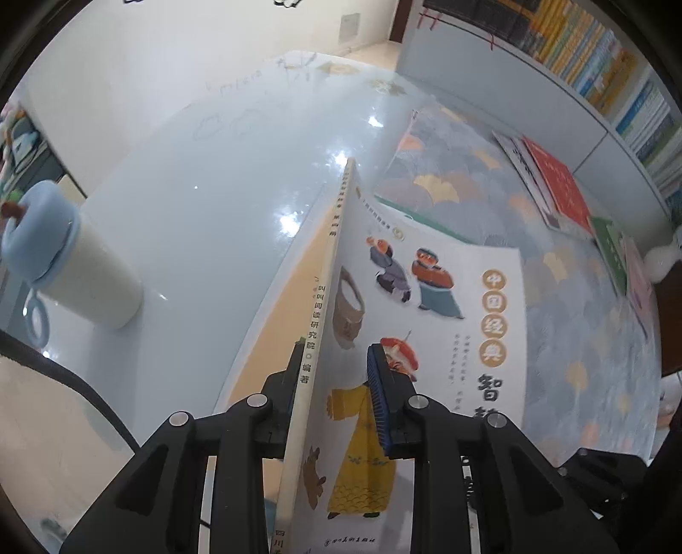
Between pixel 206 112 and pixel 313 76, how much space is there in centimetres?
20.8

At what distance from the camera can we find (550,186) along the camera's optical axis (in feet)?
1.053

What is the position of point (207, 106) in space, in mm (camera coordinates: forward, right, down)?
(286, -192, -260)

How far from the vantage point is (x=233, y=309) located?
178 mm

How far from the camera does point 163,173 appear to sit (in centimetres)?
22.3

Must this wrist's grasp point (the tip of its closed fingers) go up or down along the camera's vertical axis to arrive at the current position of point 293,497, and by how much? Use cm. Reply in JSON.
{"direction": "down", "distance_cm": 3.1}

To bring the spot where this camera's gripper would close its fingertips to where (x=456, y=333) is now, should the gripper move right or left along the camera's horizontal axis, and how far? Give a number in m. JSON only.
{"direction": "right", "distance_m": 0.091}

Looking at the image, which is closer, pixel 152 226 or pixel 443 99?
pixel 152 226

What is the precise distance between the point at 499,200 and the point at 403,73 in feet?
1.318

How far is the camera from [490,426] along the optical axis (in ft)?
0.202

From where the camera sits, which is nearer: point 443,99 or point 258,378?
point 258,378

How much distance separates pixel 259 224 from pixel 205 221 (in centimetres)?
5.1

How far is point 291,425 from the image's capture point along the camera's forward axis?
7.0 centimetres

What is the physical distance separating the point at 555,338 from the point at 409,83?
1.710ft

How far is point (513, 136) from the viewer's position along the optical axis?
1.310 ft

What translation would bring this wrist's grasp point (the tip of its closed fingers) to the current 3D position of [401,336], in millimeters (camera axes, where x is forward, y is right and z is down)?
(48, 45, 3)

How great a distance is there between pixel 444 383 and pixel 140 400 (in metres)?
0.221

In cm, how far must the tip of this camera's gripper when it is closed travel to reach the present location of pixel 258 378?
6.3

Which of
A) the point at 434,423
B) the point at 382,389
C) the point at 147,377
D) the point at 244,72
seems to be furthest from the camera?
the point at 244,72

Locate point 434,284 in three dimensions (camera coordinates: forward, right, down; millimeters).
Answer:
(206, 79, 1)

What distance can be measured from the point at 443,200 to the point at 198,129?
0.311 m

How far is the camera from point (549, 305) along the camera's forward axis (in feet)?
0.754

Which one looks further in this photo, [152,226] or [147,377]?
[152,226]

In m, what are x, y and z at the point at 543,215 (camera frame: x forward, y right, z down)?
(0.289, 0.301, -0.099)

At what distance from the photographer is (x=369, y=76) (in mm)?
392

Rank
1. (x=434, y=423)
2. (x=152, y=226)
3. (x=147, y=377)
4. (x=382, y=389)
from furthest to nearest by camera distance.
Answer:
(x=152, y=226), (x=147, y=377), (x=382, y=389), (x=434, y=423)

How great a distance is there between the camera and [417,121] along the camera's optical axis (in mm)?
331
